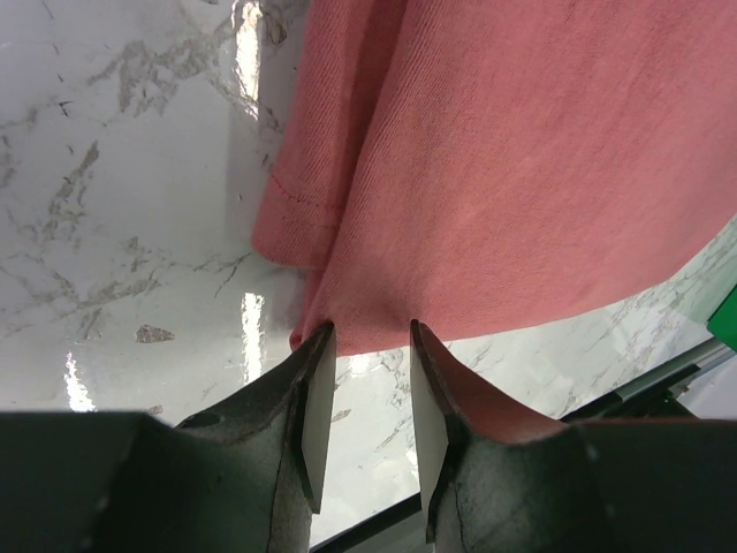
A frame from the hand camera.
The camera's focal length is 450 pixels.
For this image, determine the depth of the shirt at (517, 173).
0.138 m.
For this image, determine the depth of pixel (456, 35).
The depth is 0.100 m.
Relative to the camera, is pixel (518, 133) nearer than pixel (139, 520)? (yes/no)
no
Could you tell me how far apart pixel (290, 275) and the shirt at (517, 173) really are?
Somewhere around 0.077 m.
